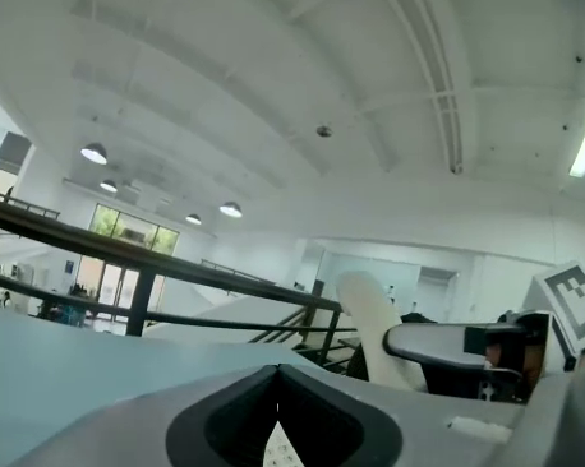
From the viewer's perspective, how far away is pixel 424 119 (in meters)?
2.348

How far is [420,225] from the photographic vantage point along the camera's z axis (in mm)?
2865

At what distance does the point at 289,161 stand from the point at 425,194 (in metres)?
2.912

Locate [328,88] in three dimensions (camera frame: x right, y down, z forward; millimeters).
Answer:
(548, -2150, 2575)

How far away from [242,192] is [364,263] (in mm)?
4197

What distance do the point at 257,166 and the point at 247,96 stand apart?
1.891m

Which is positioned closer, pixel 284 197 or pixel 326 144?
pixel 326 144

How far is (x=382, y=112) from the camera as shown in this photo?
2610 millimetres

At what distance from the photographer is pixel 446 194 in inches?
107.69

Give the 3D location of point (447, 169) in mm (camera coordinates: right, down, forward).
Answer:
(2585, -1162, 2779)

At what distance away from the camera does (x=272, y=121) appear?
11.181 feet

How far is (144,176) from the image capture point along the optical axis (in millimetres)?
5223

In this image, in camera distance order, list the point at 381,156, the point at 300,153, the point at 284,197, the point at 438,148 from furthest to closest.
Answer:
the point at 284,197
the point at 300,153
the point at 381,156
the point at 438,148

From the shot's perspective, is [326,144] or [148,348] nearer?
[148,348]

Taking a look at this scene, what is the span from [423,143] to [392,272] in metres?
3.040

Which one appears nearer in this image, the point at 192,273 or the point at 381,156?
the point at 192,273

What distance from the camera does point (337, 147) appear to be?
370.8cm

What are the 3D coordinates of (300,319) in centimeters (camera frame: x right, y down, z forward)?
(17.1, 161.9, 339.0)

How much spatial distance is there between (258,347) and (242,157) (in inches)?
180.38

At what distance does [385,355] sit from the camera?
0.141 m

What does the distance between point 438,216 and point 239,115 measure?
3.886 metres

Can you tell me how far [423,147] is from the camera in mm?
2831

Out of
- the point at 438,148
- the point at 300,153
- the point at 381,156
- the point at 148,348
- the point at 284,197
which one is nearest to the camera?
the point at 148,348
